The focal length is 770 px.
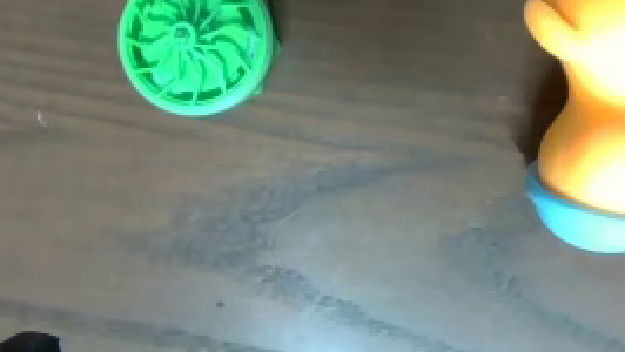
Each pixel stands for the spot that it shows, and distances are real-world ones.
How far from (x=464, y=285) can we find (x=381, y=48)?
0.09 m

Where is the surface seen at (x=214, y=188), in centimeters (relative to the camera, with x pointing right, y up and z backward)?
(-3.4, -0.4, -29.0)

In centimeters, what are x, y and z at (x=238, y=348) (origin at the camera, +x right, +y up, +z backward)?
(-2.6, -6.3, -29.5)

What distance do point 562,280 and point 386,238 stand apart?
0.07 metres

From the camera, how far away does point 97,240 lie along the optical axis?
0.976 ft

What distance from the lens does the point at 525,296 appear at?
0.915 ft

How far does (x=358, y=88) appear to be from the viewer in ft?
0.92

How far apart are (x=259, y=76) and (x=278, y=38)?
0.03 metres

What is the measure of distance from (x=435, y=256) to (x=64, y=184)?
13.9 cm

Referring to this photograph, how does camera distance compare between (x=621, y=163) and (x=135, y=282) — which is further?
(x=135, y=282)

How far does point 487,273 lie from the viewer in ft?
0.92

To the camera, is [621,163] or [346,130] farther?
[346,130]

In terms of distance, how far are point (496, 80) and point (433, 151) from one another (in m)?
0.04

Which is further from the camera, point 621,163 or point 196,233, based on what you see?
point 196,233

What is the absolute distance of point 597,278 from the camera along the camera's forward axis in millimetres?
275

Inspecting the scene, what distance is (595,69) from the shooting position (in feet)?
0.74

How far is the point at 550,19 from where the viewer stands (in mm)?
226

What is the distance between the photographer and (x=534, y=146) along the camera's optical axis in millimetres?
273

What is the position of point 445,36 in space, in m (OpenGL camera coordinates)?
(0.049, 0.051, -0.273)

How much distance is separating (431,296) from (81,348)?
0.430 ft

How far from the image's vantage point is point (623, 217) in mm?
226
